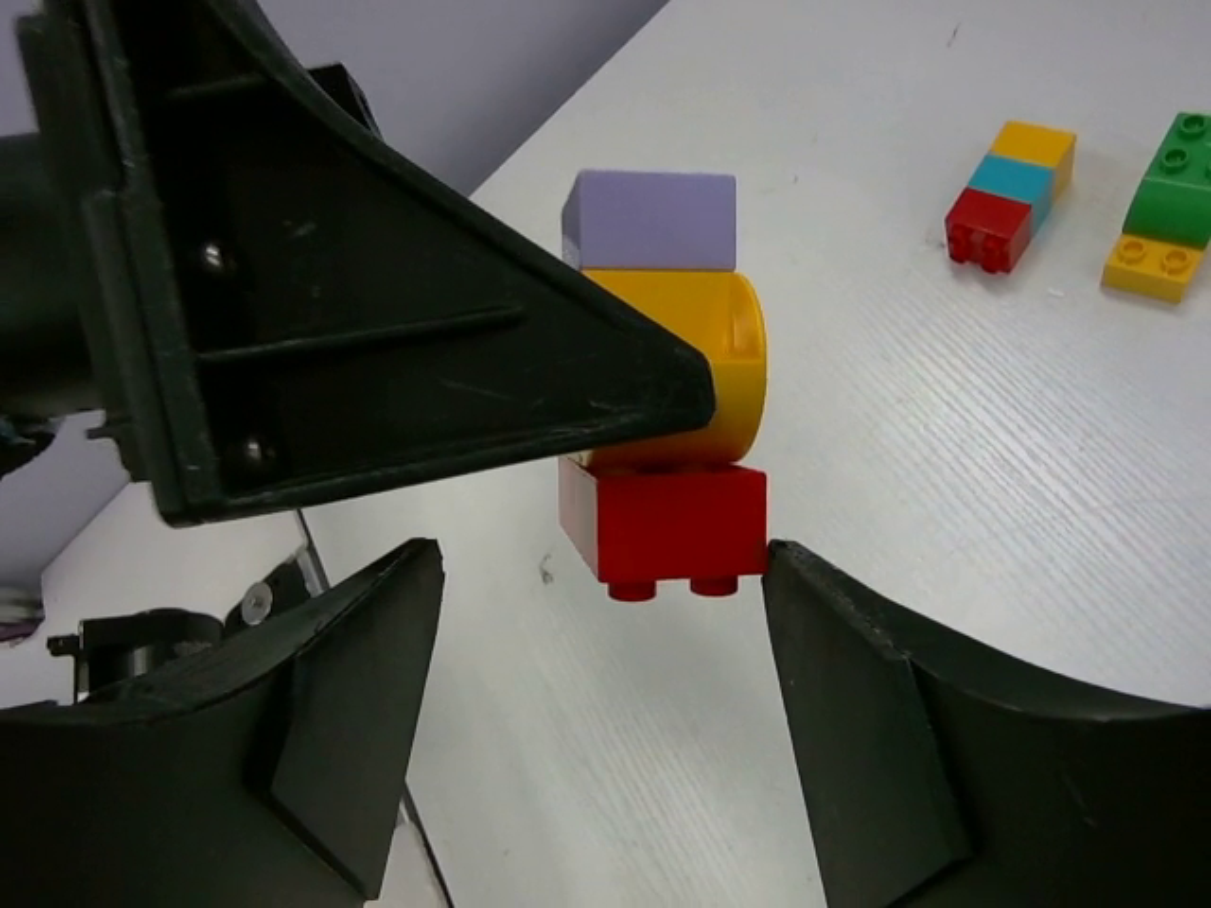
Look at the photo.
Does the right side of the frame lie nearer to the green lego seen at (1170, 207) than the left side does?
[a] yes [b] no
a
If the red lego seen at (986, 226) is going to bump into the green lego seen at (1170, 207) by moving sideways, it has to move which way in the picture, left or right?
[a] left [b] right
b
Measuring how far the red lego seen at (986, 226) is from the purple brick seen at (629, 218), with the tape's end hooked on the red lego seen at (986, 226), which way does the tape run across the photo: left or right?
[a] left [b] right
a
